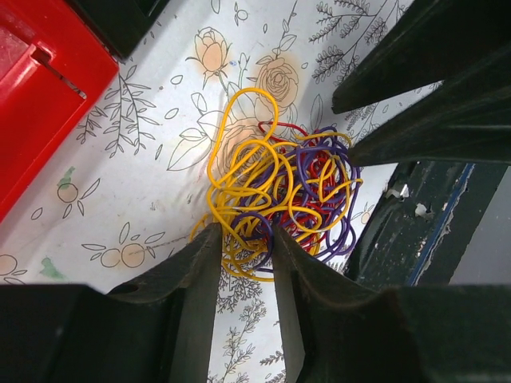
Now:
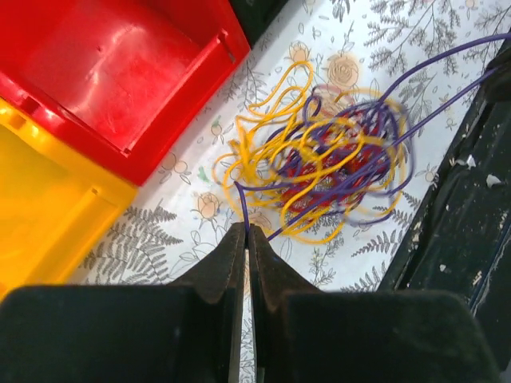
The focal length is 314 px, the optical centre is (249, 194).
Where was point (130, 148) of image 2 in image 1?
out of view
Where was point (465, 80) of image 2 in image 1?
[418, 95]
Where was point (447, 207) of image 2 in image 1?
[376, 244]
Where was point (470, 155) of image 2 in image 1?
[405, 185]
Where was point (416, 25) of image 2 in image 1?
[377, 13]
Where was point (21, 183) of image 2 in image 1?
out of view
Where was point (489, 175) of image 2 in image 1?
[418, 204]
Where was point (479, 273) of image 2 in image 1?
hidden
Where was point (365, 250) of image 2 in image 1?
hidden
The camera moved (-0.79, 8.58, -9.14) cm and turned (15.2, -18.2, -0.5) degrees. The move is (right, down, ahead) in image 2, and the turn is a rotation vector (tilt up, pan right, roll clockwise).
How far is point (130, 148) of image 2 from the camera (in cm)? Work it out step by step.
Match in image 1: out of view, so can't triangulate
Estimated depth ≈ 18.5 cm
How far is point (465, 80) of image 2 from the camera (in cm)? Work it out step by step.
Match in image 1: (418, 95)
Lens distortion: small
With the camera's turn undone = (418, 95) rotated by (-15.2, 18.2, 0.5) degrees = (565, 170)
Parallax in x = 565 - 465 = 100 px
Pixels from centre = 565 - 249 = 316 px
Depth = (focal length * move right - pixels from centre * move ahead) / parallax = (314 * (-0.79) - 316 * (-9.14)) / 100 = (-248.06 - (-2888.24)) / 100 = 2640.18 / 100 = 26.4 cm
